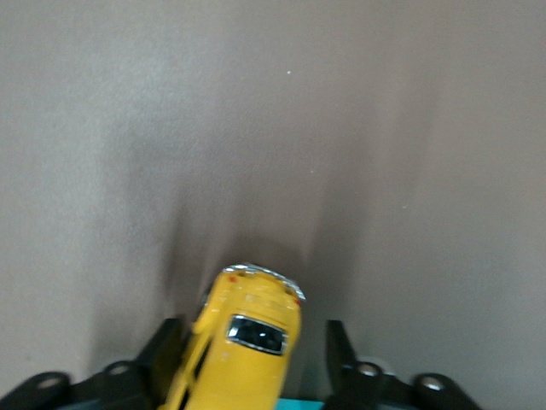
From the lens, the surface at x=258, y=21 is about 154 millimeters away.
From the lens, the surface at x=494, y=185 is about 192 millimeters away.
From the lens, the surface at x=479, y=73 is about 184 millimeters away.
